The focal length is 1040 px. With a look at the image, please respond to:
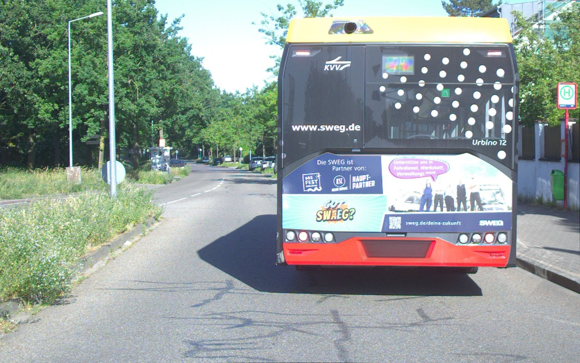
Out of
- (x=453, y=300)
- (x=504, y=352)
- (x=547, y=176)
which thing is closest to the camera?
(x=504, y=352)

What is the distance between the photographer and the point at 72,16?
5710 centimetres

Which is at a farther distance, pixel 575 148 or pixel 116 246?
pixel 575 148

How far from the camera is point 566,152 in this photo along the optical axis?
26184 mm

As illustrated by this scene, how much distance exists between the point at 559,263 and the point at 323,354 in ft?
23.2

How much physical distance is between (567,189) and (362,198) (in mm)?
15073

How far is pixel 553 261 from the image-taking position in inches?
585

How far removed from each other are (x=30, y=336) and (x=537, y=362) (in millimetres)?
4202

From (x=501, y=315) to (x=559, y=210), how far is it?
50.2 feet

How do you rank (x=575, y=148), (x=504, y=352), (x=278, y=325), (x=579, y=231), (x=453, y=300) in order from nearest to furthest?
(x=504, y=352), (x=278, y=325), (x=453, y=300), (x=579, y=231), (x=575, y=148)

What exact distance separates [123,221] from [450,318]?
791cm

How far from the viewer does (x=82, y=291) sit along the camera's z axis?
1053 cm

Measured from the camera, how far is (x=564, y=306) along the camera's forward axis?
433 inches

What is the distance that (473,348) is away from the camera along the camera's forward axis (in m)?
8.51

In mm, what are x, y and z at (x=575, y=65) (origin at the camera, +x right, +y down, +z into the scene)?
(7707, -2987, 27745)

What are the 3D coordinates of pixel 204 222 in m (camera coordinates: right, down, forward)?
(-1.94, 1.03, 24.00)

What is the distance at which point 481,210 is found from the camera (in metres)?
10.5

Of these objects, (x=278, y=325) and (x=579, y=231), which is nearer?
(x=278, y=325)

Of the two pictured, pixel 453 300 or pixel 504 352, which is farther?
pixel 453 300

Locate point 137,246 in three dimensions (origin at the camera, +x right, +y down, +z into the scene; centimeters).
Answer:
(-252, 114, 1731)

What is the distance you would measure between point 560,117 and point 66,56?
1423 inches

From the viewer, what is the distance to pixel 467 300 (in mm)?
11380

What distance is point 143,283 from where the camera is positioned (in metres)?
12.6
